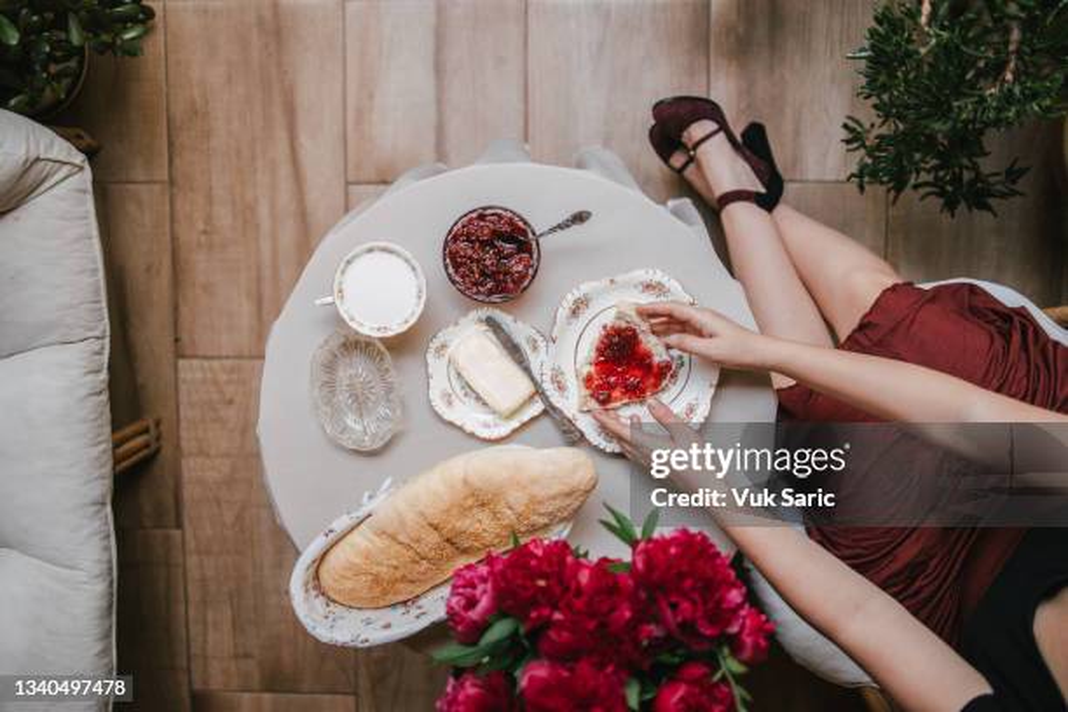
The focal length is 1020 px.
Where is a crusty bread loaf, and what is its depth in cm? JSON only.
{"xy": [456, 522], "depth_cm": 108.9}
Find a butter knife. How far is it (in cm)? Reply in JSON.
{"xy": [534, 379], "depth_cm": 118.4}
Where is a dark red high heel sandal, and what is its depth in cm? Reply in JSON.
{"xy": [712, 112], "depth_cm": 146.7}
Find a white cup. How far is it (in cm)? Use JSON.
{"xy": [377, 290], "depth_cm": 116.2}
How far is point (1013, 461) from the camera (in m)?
1.129
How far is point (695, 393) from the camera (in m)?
1.197
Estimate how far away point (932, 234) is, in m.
1.615
